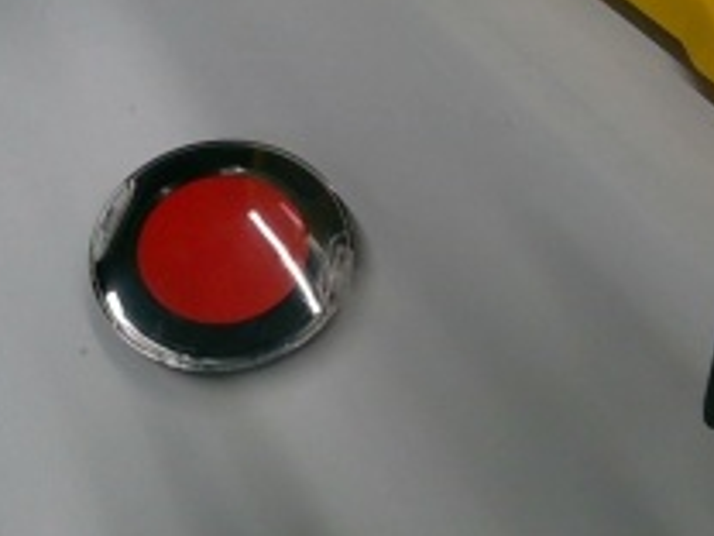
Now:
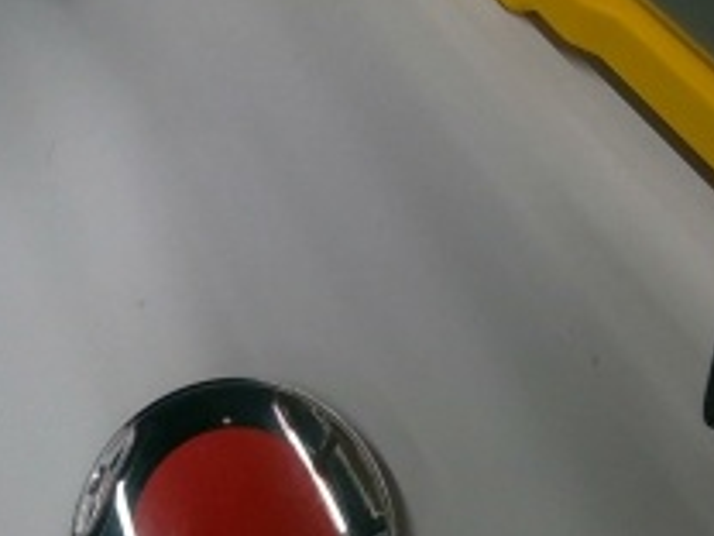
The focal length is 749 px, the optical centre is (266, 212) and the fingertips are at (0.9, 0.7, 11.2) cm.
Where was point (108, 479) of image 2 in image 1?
[115, 219]
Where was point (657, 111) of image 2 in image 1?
out of view
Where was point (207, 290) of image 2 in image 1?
[190, 93]
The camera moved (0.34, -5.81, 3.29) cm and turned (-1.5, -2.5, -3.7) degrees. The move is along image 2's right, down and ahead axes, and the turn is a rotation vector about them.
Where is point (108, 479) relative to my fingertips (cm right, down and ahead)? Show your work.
In image 1: (115, 219)
Lens distortion: small
Corrected for the turn = (115, 219) rotated by (1.5, 2.5, 3.7) degrees = (149, 191)
Shift in y = 191 - 479 = -288 px
Pixels from centre = 191 - 212 = -21 px
Depth = (focal length * move down - pixels from centre * move ahead) / shift = (749 * (-5.81) - (-21) * 3.29) / (-288) = (-4351.69 - (-69.09)) / (-288) = -4282.6 / (-288) = 14.9 cm
Right of the camera = (x - centre x) * depth / focal length = (108 - 266) * 14.9 / 749 = -3.1 cm
Down from the camera = (y - centre y) * depth / focal length = (479 - 212) * 14.9 / 749 = 5.3 cm
From the fingertips = (right, down, depth) - fingertips = (-3.1, 5.3, 14.9) - (0.9, 0.7, 11.2) = (-4.0, 4.6, 3.7) cm
Between the fingers? no
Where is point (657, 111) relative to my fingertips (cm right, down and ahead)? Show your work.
In image 1: out of view, so can't triangulate
Depth by eye ~ 19.2 cm
Right of the camera = (x - centre x) * depth / focal length = (657 - 266) * 19.2 / 749 = 10.0 cm
Down from the camera = (y - centre y) * depth / focal length = (111 - 212) * 19.2 / 749 = -2.6 cm
From the fingertips = (right, down, depth) - fingertips = (10.0, -2.6, 19.2) - (0.9, 0.7, 11.2) = (9.1, -3.3, 8.0) cm
Between the fingers? no
